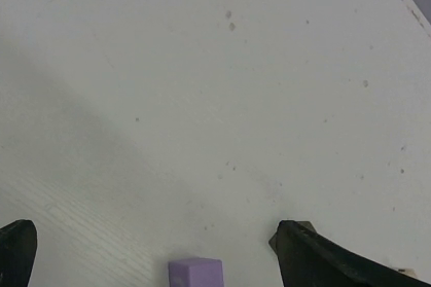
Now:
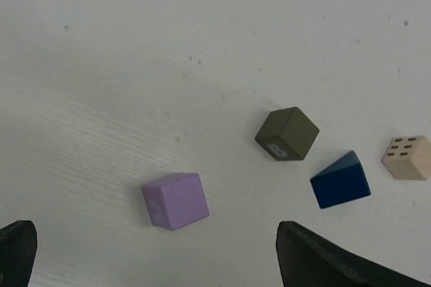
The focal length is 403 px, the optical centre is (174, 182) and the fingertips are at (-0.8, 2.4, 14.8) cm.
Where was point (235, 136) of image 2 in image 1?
[253, 236]
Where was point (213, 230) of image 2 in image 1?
out of view
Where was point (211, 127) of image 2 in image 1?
[235, 224]
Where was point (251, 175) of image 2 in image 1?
[261, 273]
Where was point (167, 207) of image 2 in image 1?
[191, 284]
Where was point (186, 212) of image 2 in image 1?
out of view
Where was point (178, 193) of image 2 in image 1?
[202, 275]
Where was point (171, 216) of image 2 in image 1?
out of view
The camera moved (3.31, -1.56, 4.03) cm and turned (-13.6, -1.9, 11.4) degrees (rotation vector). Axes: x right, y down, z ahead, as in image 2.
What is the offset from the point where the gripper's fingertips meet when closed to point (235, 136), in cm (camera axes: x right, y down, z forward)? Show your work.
In image 1: (253, 236)
Lens distortion: small
With the camera's turn undone = (253, 236) rotated by (13.6, 1.9, -11.4) degrees = (267, 122)
Disparity in x = 267 - 235 = 32 px
Pixels from centre = 267 - 174 = 93 px
Depth = (focal length * move right - pixels from centre * move ahead) / disparity = (403 * 3.31 - 93 * 4.03) / 32 = (1333.93 - 374.79) / 32 = 959.14 / 32 = 30.0 cm
Right of the camera = (x - centre x) * depth / focal length = (235 - 174) * 30.0 / 403 = 4.5 cm
Down from the camera = (y - centre y) * depth / focal length = (136 - 182) * 30.0 / 403 = -3.4 cm
Offset = (right, down, depth) - fingertips = (4.5, -3.4, 30.0) - (-0.8, 2.4, 14.8) = (5.3, -5.8, 15.2) cm
Is that point where the fingertips would close? no
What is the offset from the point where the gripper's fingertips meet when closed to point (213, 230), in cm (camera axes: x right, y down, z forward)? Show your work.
In image 1: out of view, so can't triangulate
Depth: about 29.4 cm
Right of the camera = (x - centre x) * depth / focal length = (213 - 174) * 29.4 / 403 = 2.8 cm
Down from the camera = (y - centre y) * depth / focal length = (230 - 182) * 29.4 / 403 = 3.5 cm
Offset = (right, down, depth) - fingertips = (2.8, 3.5, 29.4) - (-0.8, 2.4, 14.8) = (3.6, 1.1, 14.6) cm
Is that point where the fingertips would close? no
